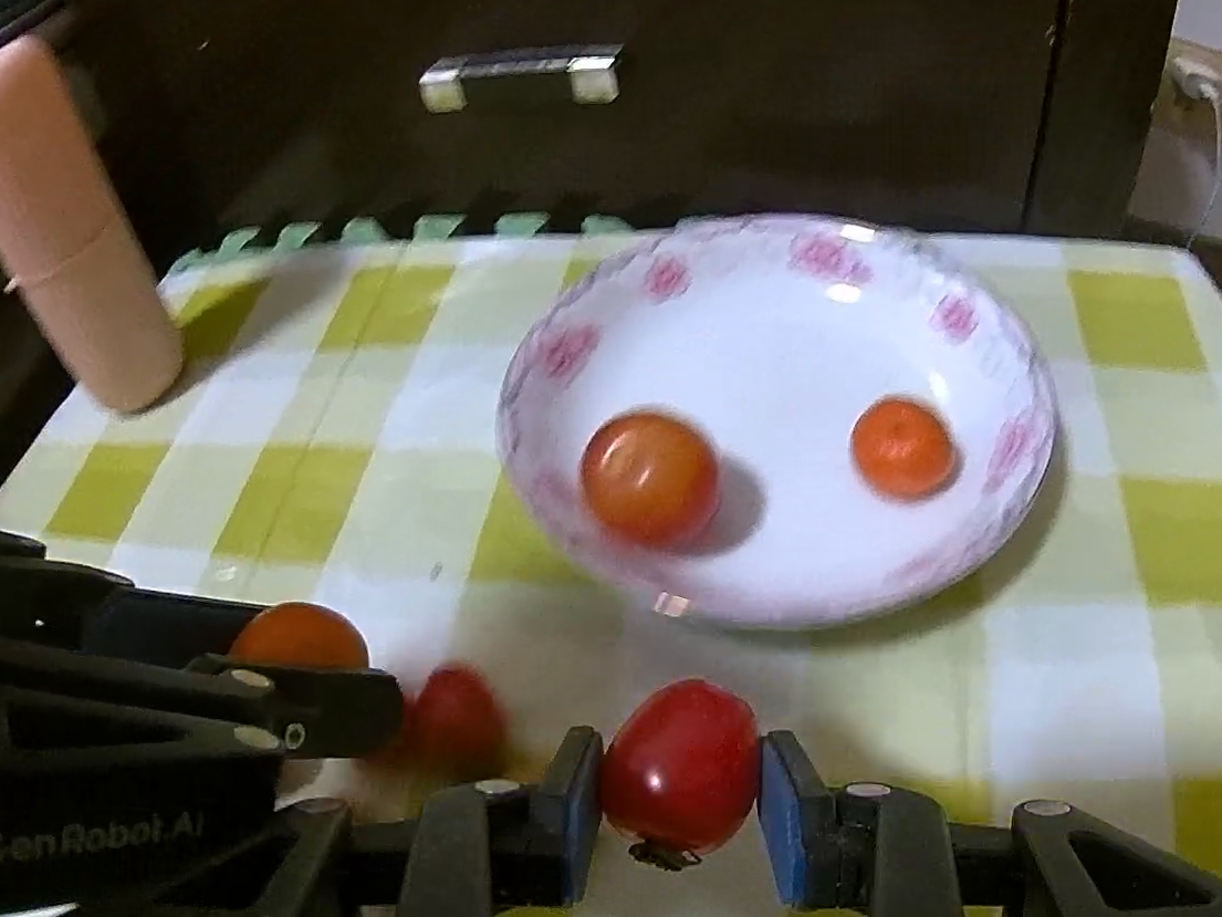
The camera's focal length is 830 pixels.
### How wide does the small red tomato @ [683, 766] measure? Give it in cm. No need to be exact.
3 cm, roughly.

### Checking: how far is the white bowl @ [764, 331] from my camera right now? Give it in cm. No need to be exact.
I'd estimate 31 cm.

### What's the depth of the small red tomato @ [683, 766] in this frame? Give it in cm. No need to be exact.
Estimated at 13 cm.

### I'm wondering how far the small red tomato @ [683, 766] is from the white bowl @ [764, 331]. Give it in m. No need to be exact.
It comes to 0.22 m.

